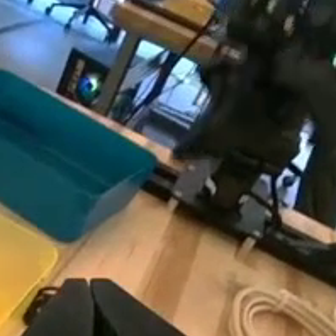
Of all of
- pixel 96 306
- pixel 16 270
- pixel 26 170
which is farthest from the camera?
pixel 26 170

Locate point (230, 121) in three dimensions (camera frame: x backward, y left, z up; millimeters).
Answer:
(-498, -50, 39)

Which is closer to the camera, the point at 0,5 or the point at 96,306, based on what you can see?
the point at 96,306

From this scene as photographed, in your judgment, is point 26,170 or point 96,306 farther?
point 26,170

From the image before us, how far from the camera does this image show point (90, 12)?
4.682 metres

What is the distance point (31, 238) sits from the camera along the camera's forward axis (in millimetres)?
415

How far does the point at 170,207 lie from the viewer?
0.733m

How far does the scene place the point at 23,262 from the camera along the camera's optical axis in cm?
42.1

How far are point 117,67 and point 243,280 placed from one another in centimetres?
145.6

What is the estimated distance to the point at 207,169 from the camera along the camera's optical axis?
2.738 feet

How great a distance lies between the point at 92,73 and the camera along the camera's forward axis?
2519mm

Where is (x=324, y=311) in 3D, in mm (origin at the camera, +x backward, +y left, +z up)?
(-672, -175, -166)

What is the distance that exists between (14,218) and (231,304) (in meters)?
0.246

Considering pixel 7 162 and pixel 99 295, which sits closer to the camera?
pixel 99 295

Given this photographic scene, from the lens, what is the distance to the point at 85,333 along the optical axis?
0.254 feet

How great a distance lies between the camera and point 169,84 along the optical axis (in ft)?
10.745

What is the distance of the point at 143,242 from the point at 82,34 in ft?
14.166

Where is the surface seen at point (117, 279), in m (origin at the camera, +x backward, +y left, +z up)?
(-0.544, 0.050, -0.110)

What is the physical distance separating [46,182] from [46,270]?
151 millimetres

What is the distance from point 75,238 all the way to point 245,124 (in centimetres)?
19.9

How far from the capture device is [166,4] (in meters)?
2.082

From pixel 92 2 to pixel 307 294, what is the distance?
4.314 m

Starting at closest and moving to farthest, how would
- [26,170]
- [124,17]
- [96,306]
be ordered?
[96,306] < [26,170] < [124,17]
